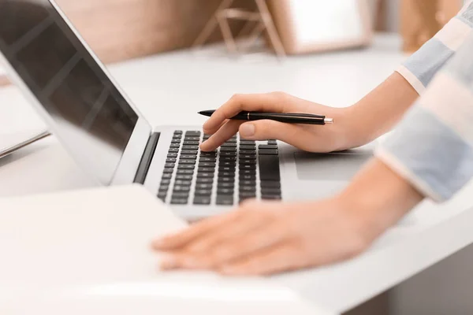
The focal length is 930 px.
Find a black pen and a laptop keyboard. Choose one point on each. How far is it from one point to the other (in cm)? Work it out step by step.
Black pen: pixel (277, 116), depth ≈ 92.8 cm
Laptop keyboard: pixel (219, 171), depth ≈ 87.3 cm
Gap across the image ≈ 7.9 cm
Depth gap = 92.8 - 87.3 = 5.5 cm
Straight-line distance = √(gap across the image² + depth gap²) = √(7.9² + 5.5²) = 9.6 cm
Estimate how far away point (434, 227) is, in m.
0.76
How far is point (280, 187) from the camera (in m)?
0.83
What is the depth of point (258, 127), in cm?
90.9
